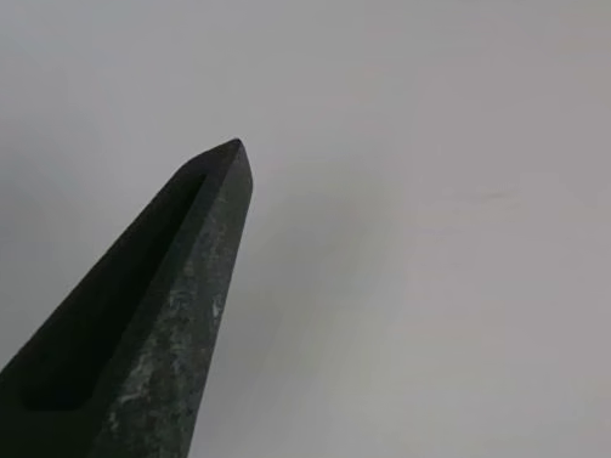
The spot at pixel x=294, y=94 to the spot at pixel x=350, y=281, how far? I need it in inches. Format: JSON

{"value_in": 3.0}

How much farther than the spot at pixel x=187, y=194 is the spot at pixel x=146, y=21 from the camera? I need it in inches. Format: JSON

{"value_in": 8.2}

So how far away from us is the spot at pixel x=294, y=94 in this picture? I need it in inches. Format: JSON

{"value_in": 12.1}

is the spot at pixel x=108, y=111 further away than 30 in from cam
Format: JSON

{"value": false}

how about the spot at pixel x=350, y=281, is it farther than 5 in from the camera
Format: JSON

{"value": true}

